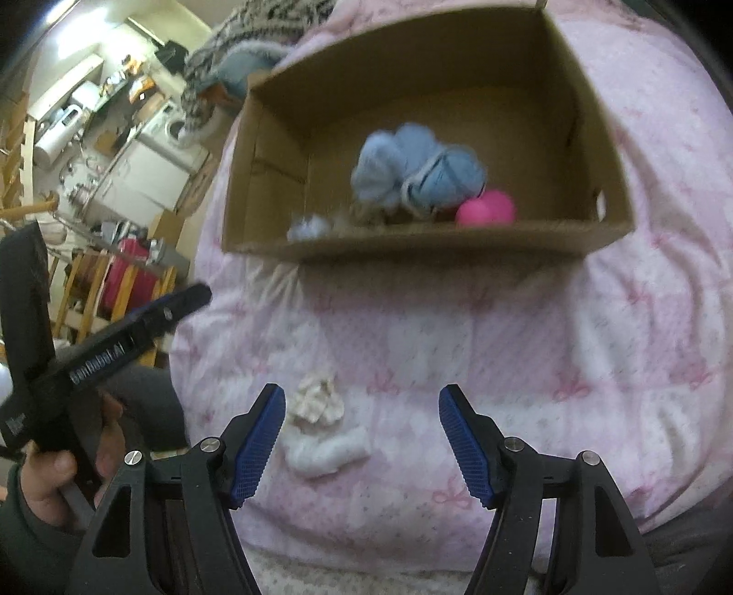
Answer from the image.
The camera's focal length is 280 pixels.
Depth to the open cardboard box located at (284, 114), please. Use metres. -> Roughly 0.248 metres.
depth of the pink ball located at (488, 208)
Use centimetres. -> I'd estimate 17.4 centimetres.
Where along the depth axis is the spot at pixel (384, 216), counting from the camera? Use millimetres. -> The camera is 244 millimetres from the spot at pixel (384, 216).
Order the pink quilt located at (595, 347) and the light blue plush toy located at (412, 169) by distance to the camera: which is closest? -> The pink quilt.
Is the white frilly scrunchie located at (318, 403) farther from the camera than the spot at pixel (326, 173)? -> No.
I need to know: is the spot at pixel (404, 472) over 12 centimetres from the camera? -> Yes.
